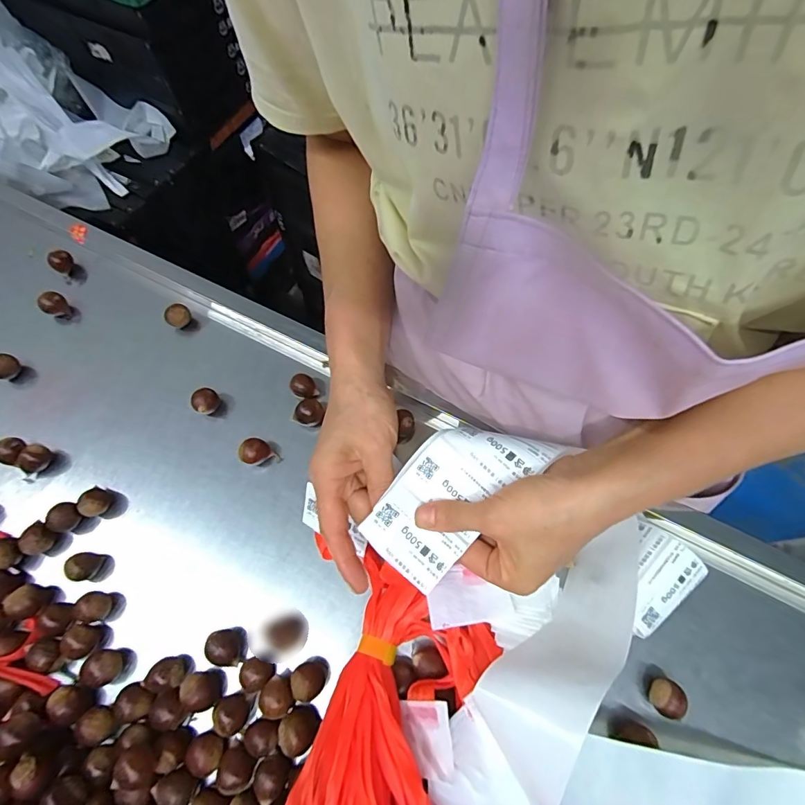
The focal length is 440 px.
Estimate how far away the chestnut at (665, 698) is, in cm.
30.6
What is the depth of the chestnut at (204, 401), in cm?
39.7
